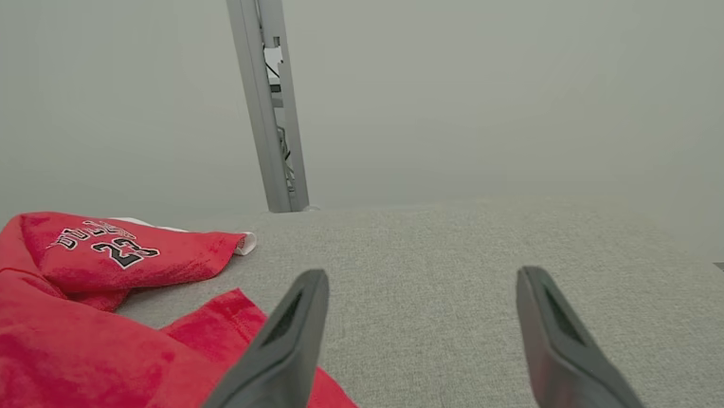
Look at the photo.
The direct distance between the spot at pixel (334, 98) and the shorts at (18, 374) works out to 54.3 cm.
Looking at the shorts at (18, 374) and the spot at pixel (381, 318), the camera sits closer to the shorts at (18, 374).
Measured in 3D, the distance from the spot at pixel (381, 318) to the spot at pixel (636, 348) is 15.4 cm.
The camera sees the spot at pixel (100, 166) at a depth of 73.7 cm.
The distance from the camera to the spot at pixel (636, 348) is 26.0 cm.
